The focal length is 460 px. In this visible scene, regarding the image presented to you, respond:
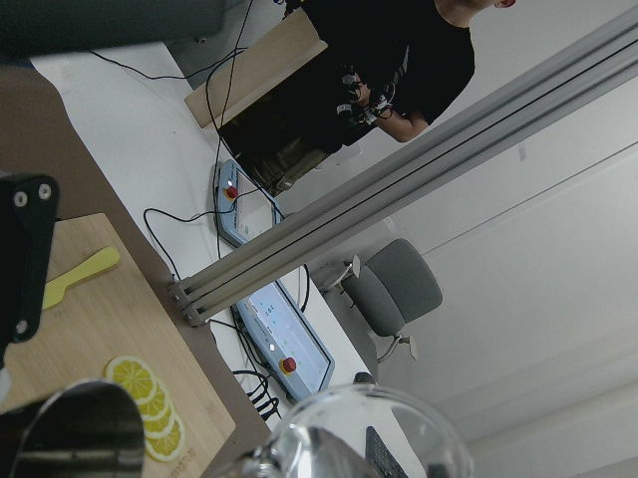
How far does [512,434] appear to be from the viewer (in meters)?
2.263

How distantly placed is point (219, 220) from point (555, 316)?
81.62 inches

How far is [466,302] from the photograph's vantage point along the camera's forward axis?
252.4 cm

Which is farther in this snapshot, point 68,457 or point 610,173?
point 610,173

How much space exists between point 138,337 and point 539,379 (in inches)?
99.59

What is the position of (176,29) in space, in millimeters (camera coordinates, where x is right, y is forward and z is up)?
(-59, 189, 86)

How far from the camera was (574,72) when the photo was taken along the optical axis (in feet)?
1.541

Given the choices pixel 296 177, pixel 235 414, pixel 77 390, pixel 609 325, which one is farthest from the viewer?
pixel 609 325

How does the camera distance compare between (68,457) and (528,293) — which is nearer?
(68,457)

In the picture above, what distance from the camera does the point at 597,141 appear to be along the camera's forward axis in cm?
218.0

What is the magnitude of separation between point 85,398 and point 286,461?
0.125m

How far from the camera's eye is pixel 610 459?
1.870m

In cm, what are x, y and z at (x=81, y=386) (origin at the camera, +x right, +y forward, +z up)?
(-10.1, 19.5, -6.3)

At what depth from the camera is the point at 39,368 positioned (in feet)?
1.377

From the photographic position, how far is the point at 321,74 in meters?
1.454

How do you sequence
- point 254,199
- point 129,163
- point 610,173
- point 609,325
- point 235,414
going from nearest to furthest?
point 235,414
point 129,163
point 254,199
point 610,173
point 609,325

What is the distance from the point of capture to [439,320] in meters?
2.588

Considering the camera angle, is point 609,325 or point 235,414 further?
point 609,325

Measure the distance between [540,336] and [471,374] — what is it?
43.7cm

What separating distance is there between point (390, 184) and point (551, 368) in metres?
2.414

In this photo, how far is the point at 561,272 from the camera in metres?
2.365

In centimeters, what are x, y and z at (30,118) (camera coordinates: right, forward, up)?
(-37.0, 58.7, 15.3)

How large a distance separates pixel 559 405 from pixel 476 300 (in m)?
0.634
